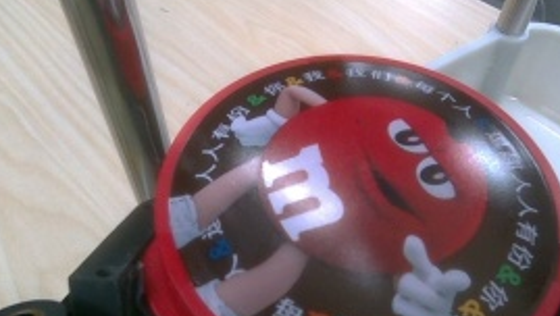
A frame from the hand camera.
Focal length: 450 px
> Find a chrome post. Give the pixel, then the depth in mm.
[103, 55], 82mm
> How far away does the point at [481, 242] sit from the point where this was shot? Use mm. Digits only.
69
> Does the photo show a red candy tub? (yes/no)
yes
